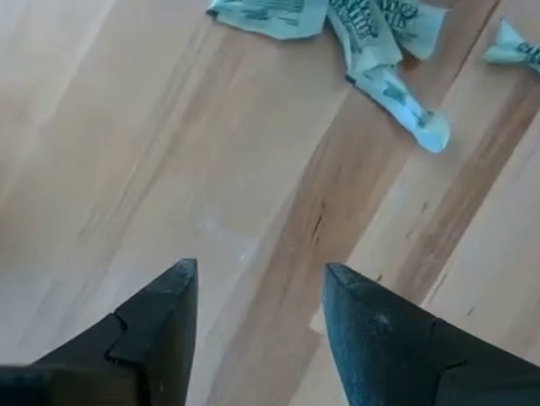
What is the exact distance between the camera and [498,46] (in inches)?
8.85

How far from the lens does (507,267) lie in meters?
0.232

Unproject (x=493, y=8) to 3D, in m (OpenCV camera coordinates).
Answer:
(0.114, -0.100, 0.233)

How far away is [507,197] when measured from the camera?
232mm

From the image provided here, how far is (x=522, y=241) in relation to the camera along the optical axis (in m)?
0.232

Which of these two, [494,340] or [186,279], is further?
[494,340]

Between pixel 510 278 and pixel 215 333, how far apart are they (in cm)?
15.6

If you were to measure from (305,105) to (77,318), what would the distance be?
0.170 m

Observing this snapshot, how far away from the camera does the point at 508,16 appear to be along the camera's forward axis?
0.233 meters

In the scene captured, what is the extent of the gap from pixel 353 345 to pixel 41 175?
0.202m

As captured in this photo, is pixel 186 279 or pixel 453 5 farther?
pixel 453 5

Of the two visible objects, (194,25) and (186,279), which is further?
(194,25)

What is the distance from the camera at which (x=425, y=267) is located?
0.758 feet

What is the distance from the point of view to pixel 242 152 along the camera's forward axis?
0.753 feet

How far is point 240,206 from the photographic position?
9.02 inches

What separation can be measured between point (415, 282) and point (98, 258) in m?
0.170

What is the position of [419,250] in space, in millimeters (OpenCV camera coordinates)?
(77, 25, 231)

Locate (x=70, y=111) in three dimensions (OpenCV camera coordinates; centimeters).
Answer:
(-11.0, -5.1, 22.7)

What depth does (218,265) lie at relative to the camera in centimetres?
22.9

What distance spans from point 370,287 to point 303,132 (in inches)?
5.76

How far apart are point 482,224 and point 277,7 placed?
0.154m
